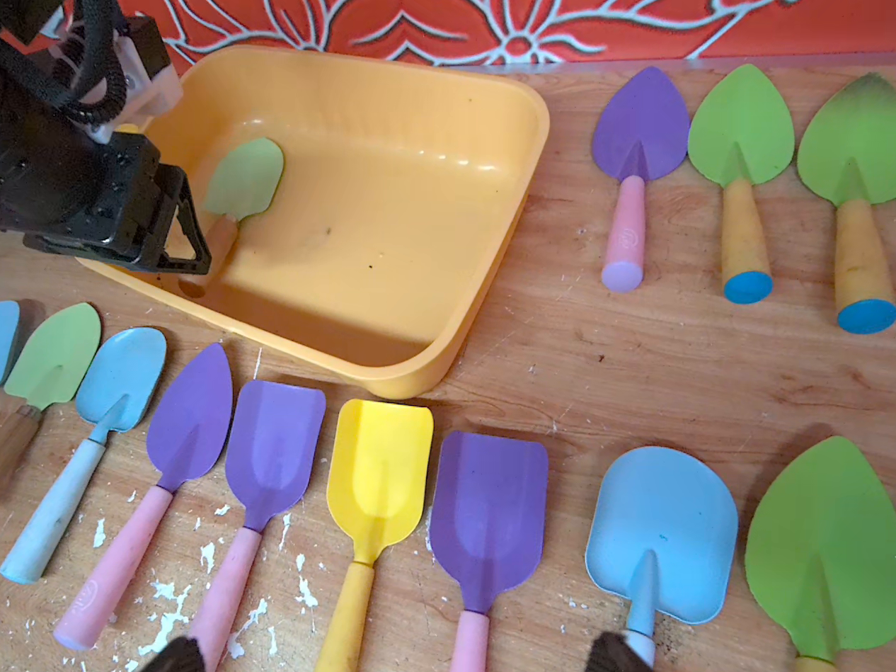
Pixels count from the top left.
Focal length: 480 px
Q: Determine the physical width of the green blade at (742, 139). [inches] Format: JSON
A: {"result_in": 3.3}
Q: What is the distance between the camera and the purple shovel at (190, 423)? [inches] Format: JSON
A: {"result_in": 15.0}
